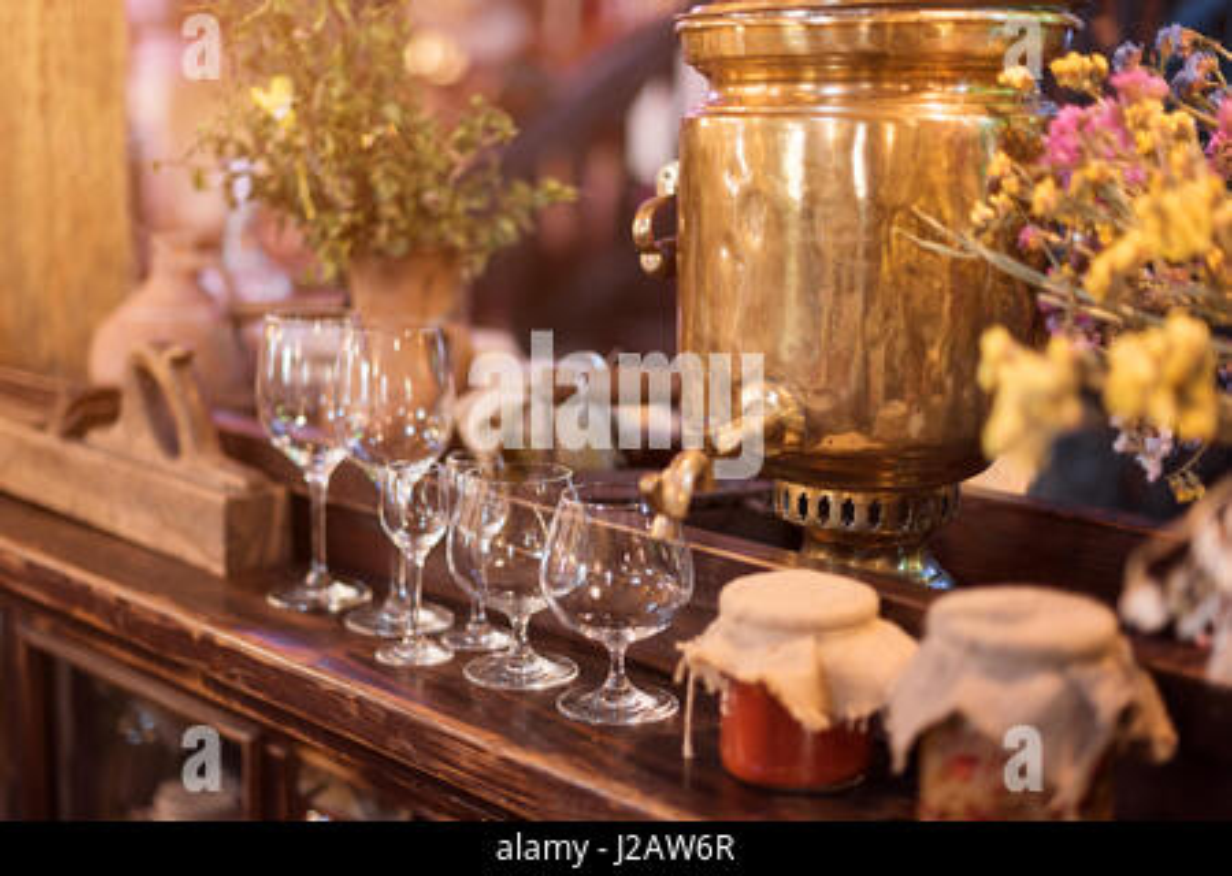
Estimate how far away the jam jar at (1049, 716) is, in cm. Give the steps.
Opposite edges: (884, 727), (1175, 727)
Actual size ≈ 16.7 cm
Size in the image = 1175 - 884 = 291 px
Focal length ≈ 1470 px
Distance = focal length × actual size / size in the image = 1470 × 16.7 / 291 = 84.4 cm
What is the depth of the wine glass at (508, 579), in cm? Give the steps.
Opposite edges: (510, 465), (519, 692)
Actual size ≈ 18.7 cm
Size in the image = √((519 - 510)² + (692 - 465)²) = 227 px
Distance = focal length × actual size / size in the image = 1470 × 18.7 / 227 = 121.1 cm
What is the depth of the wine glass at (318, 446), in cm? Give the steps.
Opposite edges: (303, 315), (323, 614)
Actual size ≈ 30.7 cm
Size in the image = √((323 - 303)² + (614 - 315)²) = 300 px
Distance = focal length × actual size / size in the image = 1470 × 30.7 / 300 = 150.4 cm
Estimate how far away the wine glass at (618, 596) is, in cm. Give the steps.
Opposite edges: (618, 505), (618, 726)
Actual size ≈ 16.6 cm
Size in the image = 726 - 505 = 221 px
Distance = focal length × actual size / size in the image = 1470 × 16.6 / 221 = 110.4 cm
